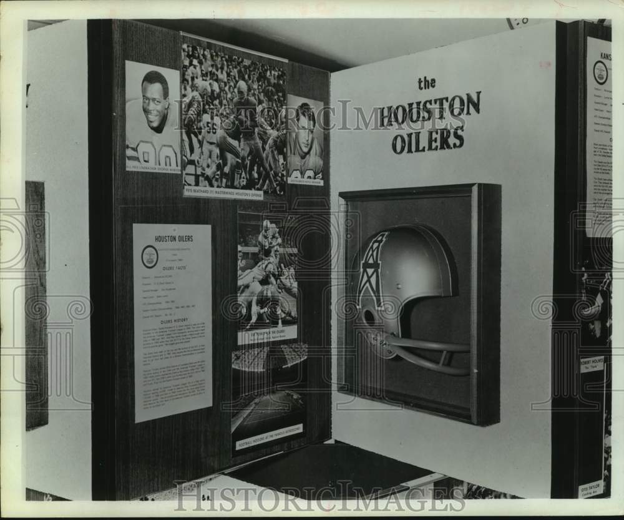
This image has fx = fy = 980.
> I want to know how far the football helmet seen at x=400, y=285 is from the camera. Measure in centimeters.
188.5
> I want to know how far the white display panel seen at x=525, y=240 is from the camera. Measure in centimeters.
175.9
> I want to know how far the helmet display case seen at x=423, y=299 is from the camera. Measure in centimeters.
188.2
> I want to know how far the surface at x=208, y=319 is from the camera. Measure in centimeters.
185.2
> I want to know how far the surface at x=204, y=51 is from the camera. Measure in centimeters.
181.7
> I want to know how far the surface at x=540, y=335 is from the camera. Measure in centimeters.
175.8
